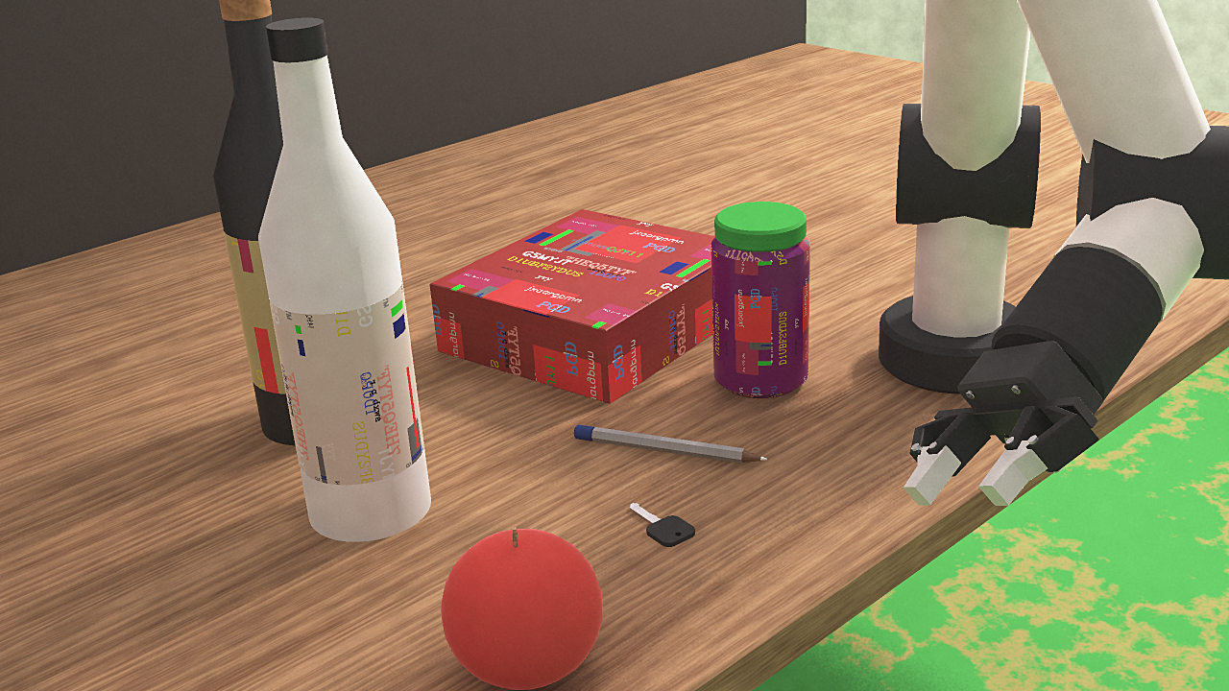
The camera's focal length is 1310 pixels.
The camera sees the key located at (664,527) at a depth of 30.5 inches.
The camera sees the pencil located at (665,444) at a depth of 33.7 inches.
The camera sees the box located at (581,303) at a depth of 37.1 inches.
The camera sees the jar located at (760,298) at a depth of 34.7 inches.
